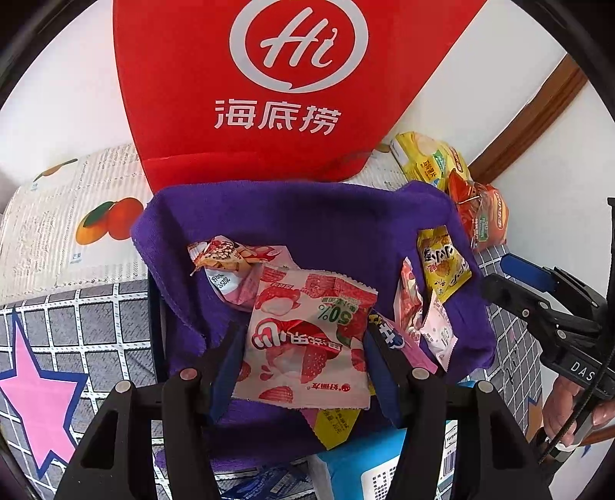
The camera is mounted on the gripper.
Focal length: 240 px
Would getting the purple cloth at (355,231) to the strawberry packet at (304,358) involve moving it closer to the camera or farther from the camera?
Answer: closer
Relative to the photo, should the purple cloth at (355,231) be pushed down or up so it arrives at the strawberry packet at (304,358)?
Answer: down
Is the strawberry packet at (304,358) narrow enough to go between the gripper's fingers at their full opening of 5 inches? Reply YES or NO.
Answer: YES
